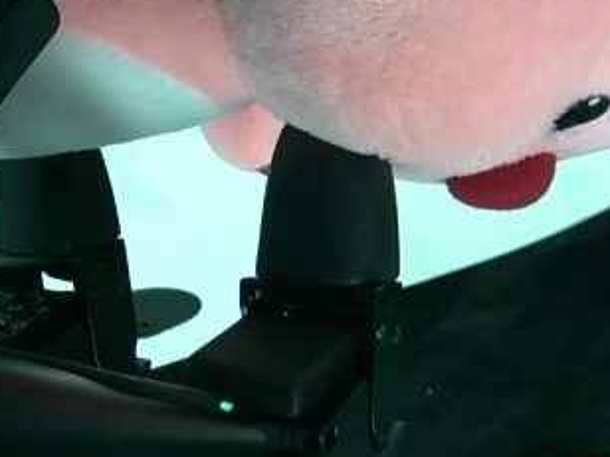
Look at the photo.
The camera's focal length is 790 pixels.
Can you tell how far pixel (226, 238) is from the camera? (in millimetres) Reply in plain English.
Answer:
The distance from the camera to pixel (226, 238) is 352 millimetres.
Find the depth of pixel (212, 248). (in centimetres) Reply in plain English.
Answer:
The estimated depth of pixel (212, 248) from the camera is 35.9 centimetres.
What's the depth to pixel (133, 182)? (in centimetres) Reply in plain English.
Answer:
From the viewpoint of this photo, pixel (133, 182) is 30.1 centimetres away.
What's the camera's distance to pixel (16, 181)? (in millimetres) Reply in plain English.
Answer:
Pixel (16, 181) has a depth from the camera of 123 millimetres.
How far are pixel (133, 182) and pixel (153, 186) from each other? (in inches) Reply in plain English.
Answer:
A string stretched from pixel (133, 182) to pixel (153, 186) would measure 0.3 inches.
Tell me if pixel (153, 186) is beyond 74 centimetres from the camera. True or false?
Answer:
False.
